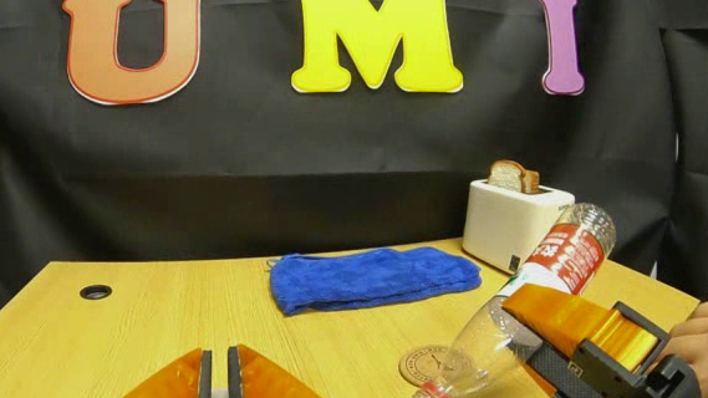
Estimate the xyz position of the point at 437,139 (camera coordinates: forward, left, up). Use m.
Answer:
(0.752, -0.165, 0.124)

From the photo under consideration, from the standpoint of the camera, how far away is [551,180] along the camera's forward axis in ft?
2.78

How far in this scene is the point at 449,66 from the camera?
733 mm

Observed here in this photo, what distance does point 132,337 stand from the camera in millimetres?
401

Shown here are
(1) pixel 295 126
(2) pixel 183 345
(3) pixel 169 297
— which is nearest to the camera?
(2) pixel 183 345

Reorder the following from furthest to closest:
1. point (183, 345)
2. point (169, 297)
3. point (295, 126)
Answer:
1. point (295, 126)
2. point (169, 297)
3. point (183, 345)

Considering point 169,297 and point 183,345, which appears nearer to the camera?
point 183,345

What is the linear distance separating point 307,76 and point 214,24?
8.10 inches

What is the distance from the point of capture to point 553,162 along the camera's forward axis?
0.84 m

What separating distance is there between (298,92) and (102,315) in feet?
1.72

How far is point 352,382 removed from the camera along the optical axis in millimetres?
388

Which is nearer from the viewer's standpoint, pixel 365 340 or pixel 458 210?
pixel 365 340

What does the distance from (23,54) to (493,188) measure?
0.95 m

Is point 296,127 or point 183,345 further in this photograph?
point 296,127

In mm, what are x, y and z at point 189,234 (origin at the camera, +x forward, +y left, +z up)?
(675, 295, -76)

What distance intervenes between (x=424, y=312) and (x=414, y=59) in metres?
0.50

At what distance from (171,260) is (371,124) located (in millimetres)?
472

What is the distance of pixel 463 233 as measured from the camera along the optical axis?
79.7 cm

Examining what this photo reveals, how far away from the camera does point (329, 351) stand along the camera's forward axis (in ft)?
1.46

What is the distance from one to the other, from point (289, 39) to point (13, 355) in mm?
709

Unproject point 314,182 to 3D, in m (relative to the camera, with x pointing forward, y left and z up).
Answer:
(0.706, 0.070, 0.034)

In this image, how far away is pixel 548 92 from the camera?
79.5 cm

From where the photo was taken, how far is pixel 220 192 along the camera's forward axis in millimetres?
667
